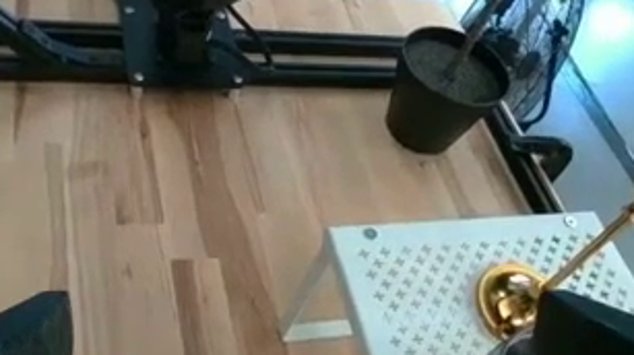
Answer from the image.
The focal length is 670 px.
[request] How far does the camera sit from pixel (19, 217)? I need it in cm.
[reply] 56.9 cm
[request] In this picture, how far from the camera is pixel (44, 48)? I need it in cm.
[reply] 65.2 cm
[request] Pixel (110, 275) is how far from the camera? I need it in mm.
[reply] 562 mm
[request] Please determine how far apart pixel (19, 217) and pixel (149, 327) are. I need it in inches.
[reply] 6.1 in
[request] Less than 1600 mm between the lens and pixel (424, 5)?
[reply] Yes
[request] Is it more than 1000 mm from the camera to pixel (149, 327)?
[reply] No
